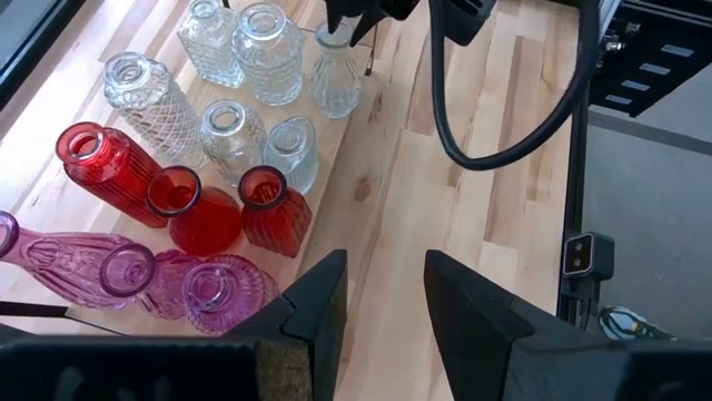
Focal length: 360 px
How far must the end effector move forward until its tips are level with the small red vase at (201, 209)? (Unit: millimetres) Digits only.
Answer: 186
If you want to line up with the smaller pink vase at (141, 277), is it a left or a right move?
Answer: left
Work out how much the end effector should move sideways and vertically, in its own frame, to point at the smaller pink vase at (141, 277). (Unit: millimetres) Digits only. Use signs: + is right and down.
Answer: [-160, 77]
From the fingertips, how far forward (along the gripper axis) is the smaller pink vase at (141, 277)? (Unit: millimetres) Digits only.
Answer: 117
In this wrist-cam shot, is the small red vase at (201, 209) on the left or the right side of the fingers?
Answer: left
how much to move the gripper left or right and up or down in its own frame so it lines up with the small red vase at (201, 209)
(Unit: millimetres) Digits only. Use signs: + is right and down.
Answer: [-143, 53]
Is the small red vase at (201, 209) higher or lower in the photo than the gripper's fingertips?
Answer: higher
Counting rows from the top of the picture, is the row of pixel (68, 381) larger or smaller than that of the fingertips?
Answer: larger
